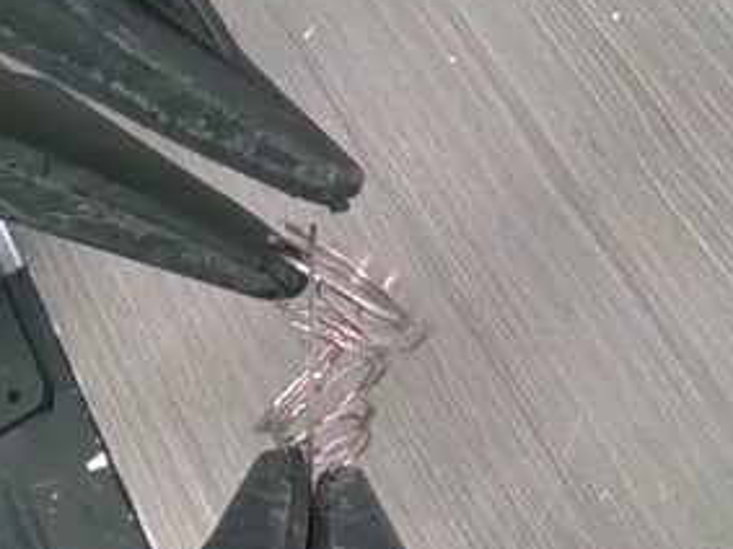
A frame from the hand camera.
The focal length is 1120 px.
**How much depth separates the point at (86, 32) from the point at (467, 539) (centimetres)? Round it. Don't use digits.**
Thirty-one centimetres.

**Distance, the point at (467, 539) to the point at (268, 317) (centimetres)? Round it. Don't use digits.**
Thirteen centimetres.

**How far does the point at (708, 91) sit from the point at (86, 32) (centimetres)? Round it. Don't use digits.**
Thirty-nine centimetres.

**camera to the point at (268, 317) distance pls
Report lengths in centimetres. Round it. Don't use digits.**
Forty-nine centimetres.

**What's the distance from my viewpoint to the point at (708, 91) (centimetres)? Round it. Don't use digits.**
Forty-eight centimetres.

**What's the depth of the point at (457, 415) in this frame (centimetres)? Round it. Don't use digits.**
Forty-six centimetres.

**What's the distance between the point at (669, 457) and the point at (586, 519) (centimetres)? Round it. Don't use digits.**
Four centimetres.

